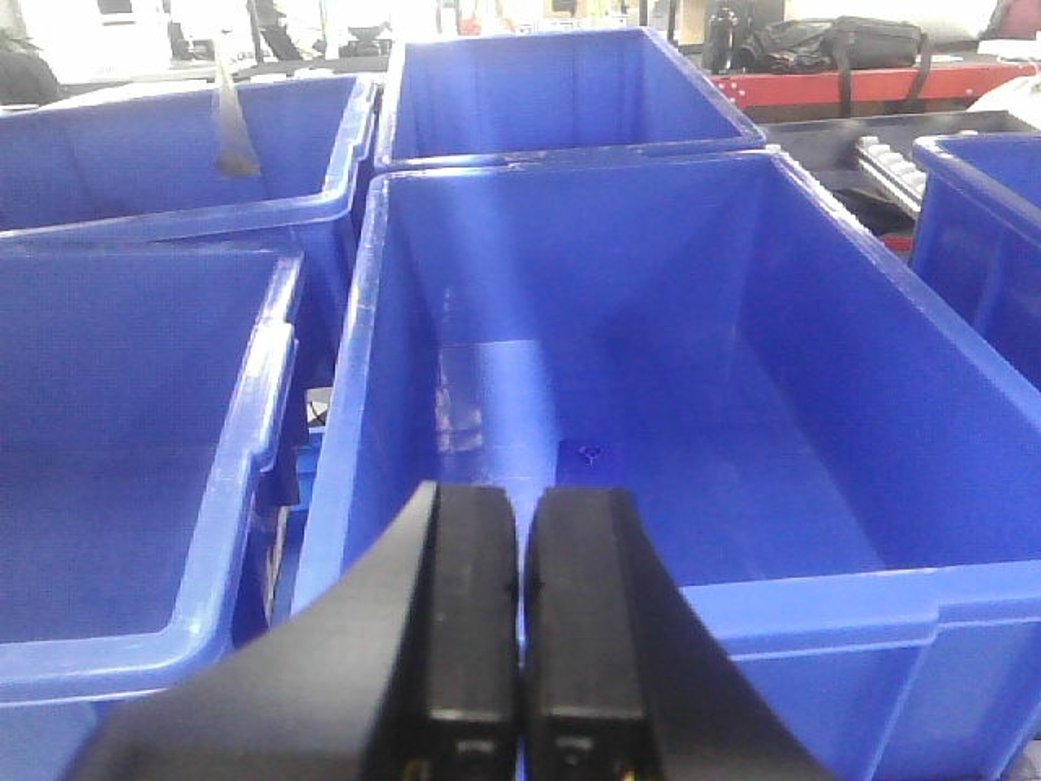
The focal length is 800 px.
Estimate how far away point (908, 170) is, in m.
1.07
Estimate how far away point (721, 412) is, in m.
0.66
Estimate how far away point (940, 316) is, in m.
0.46
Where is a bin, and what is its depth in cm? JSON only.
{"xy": [508, 98], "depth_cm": 110.9}
